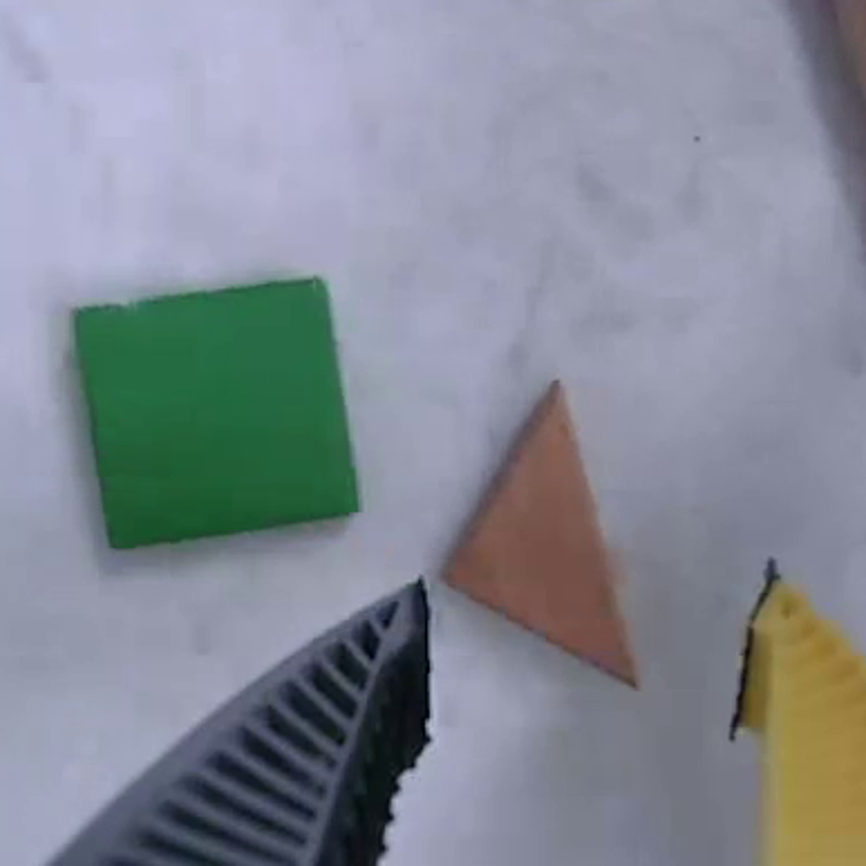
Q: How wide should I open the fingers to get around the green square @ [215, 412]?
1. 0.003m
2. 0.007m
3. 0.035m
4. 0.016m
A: 3
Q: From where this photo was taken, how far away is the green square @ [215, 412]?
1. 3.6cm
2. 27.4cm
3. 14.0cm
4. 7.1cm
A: 3
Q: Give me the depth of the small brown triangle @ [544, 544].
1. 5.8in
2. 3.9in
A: 1
